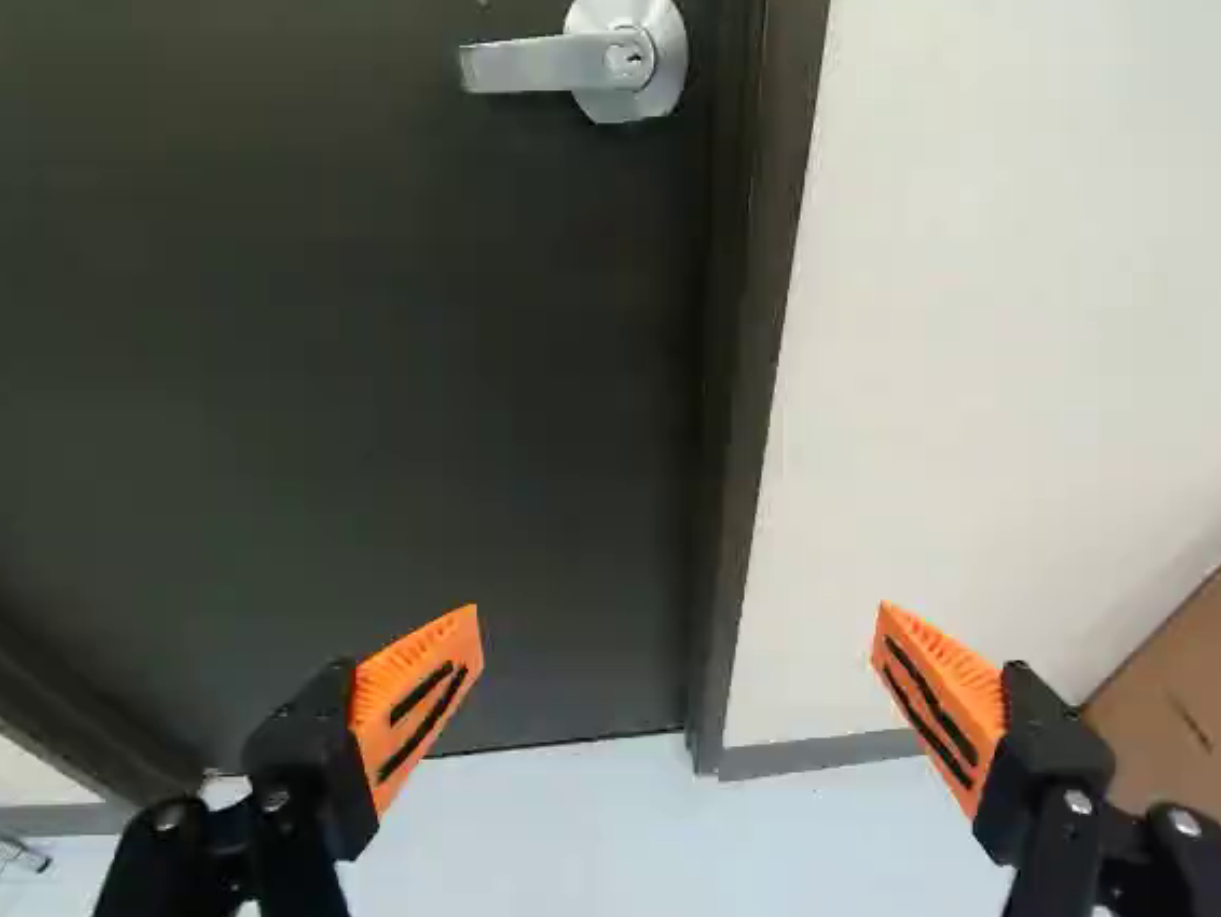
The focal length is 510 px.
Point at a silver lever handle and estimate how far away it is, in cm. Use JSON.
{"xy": [553, 63], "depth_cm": 30.1}
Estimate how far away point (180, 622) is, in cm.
69.6
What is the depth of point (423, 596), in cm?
68.7
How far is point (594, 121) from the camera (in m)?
0.37
